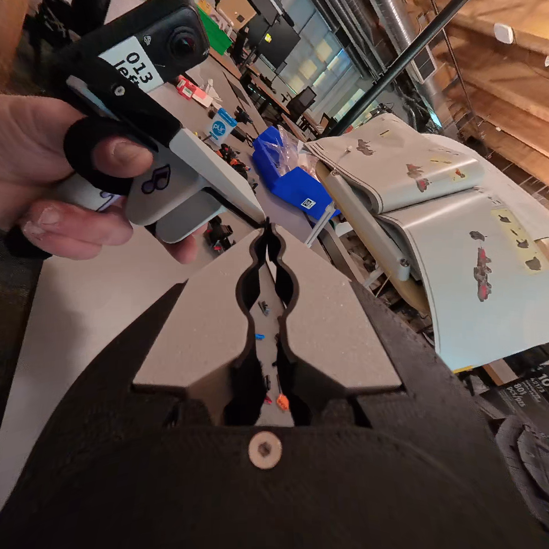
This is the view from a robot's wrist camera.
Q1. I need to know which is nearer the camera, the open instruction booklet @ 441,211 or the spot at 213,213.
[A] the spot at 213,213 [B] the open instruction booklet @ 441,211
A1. A

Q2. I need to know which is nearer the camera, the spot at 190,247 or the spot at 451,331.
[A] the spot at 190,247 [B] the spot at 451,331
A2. A

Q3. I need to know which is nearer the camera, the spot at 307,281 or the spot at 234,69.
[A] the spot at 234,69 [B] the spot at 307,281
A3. B

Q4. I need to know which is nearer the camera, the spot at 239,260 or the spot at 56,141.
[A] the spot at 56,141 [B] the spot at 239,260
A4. B

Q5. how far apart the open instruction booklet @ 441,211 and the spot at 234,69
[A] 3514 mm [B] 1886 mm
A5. B

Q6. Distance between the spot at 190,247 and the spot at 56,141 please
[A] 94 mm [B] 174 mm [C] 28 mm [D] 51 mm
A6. A

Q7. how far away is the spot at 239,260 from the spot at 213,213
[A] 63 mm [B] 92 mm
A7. B

